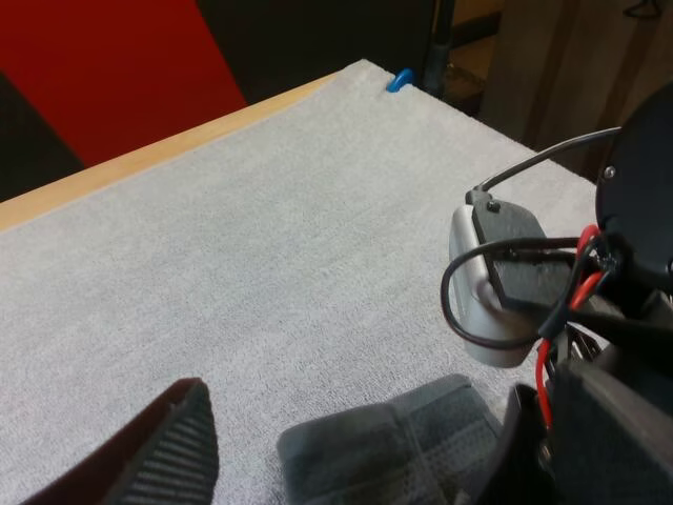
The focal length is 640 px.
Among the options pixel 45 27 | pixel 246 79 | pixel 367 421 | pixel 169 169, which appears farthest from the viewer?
pixel 246 79

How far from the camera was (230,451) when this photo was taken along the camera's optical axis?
0.44 metres

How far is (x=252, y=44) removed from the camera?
120.9cm

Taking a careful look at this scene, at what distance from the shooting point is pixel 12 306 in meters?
0.51

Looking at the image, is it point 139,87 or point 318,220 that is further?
point 139,87

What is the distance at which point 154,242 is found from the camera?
1.854 feet

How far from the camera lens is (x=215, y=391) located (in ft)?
1.53

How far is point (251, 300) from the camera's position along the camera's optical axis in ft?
1.72

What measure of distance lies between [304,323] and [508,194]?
0.25 m

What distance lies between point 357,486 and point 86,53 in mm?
832

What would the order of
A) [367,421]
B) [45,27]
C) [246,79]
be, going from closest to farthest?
[367,421] < [45,27] < [246,79]

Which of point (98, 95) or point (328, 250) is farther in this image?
point (98, 95)

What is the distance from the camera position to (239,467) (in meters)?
0.43

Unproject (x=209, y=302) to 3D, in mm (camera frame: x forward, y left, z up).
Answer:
(522, 114, -31)

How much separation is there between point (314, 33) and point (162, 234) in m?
0.86

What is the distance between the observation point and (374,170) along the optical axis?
64.3cm

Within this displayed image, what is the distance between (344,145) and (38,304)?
0.33 metres

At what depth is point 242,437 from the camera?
443 millimetres

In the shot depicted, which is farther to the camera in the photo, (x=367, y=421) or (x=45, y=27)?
(x=45, y=27)

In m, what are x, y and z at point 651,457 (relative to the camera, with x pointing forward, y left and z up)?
(0.078, -0.036, -0.023)

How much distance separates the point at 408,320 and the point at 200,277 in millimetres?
178

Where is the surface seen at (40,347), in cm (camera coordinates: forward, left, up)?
(48.6, 23.3, -6.3)

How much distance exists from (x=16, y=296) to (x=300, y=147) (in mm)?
298
